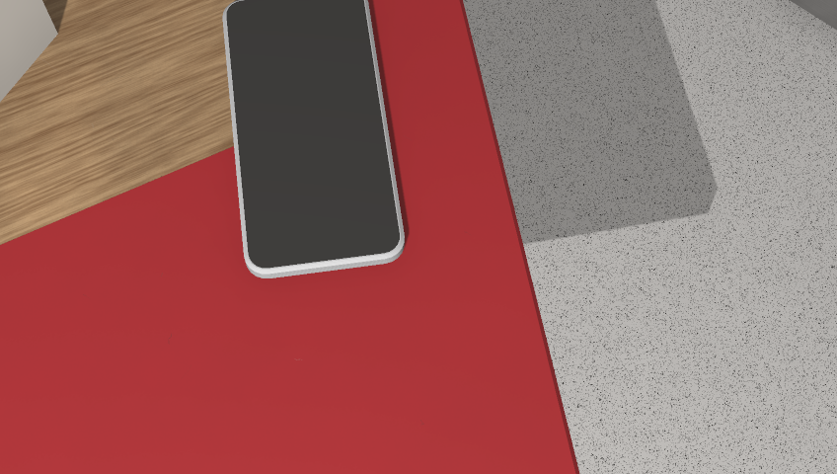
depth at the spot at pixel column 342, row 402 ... 47.1 cm
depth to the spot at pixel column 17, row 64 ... 52.7 cm
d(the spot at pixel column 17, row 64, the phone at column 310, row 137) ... 13.9 cm
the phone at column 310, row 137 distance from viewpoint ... 51.3 cm
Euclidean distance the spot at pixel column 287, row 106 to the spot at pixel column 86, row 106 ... 9.3 cm
